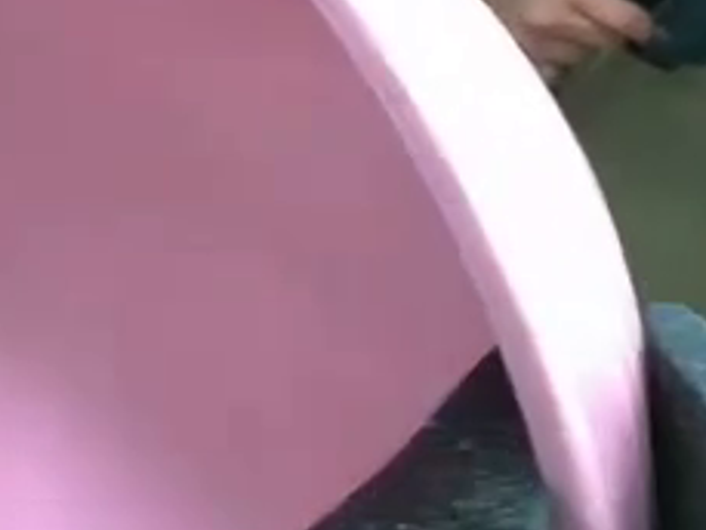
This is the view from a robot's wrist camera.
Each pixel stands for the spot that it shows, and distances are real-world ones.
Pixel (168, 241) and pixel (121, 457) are 3.4 cm apart.
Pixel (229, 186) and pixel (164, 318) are 2.5 cm apart.
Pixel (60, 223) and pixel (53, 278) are 0.9 cm apart.
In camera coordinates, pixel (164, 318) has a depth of 15.7 cm.
